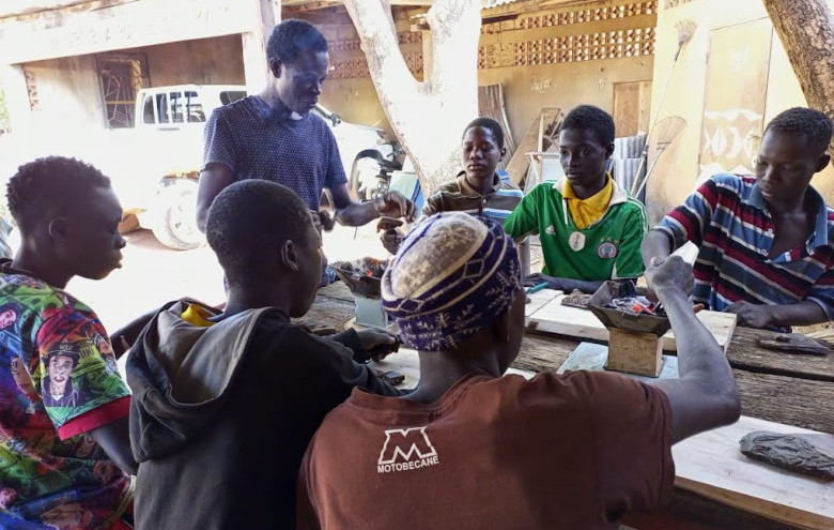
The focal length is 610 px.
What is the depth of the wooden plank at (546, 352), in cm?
191.8
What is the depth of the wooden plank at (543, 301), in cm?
231.8
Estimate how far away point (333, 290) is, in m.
2.840
